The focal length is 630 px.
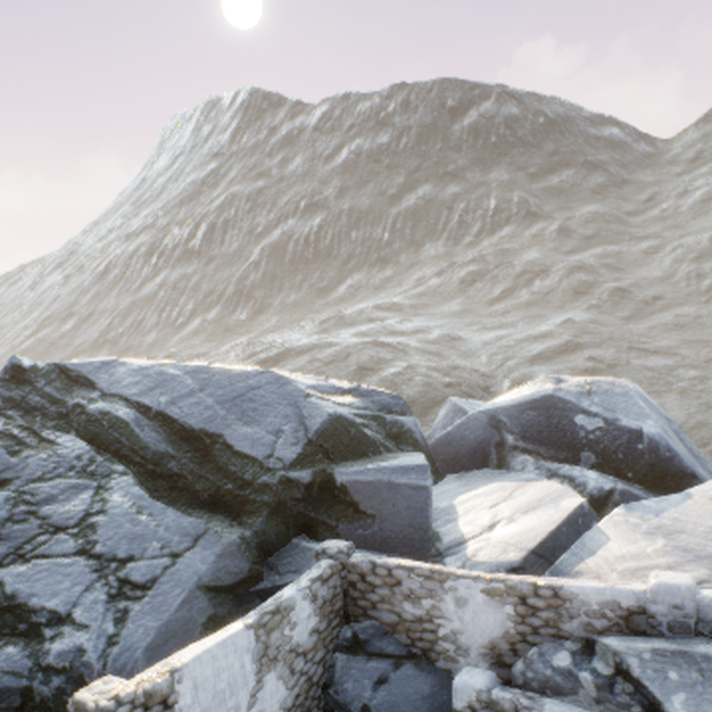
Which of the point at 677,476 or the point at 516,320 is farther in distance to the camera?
the point at 516,320

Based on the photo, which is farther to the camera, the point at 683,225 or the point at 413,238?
the point at 413,238

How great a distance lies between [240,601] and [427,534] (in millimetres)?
4714

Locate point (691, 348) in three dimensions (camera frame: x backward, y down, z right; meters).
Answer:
(-43.91, -0.22, 22.70)

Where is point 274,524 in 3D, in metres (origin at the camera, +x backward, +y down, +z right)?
(-14.68, 4.07, -1.95)

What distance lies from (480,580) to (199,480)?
752 centimetres

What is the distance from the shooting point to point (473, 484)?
1926 centimetres

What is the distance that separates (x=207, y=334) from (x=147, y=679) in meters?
70.5

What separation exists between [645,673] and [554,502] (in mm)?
6329

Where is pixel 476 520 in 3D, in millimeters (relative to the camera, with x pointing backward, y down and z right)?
(-15900, 4298, 3114)

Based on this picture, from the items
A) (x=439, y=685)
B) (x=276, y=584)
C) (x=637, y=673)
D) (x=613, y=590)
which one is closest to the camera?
(x=637, y=673)

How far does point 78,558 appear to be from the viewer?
12.4 metres

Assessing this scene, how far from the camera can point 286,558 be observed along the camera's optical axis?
14.4 m

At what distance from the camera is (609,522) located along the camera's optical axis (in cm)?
1496

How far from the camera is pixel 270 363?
43.6m

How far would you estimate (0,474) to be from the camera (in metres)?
14.4

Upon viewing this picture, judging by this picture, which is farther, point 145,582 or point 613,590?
point 145,582

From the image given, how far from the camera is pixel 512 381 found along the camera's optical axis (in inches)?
1543

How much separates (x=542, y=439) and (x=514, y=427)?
38.7 inches

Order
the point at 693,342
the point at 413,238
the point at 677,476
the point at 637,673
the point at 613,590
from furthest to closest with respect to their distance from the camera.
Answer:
the point at 413,238 > the point at 693,342 > the point at 677,476 > the point at 613,590 > the point at 637,673

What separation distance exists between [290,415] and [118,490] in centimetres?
487

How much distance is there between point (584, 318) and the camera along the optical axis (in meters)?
51.3

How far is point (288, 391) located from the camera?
17.8 meters
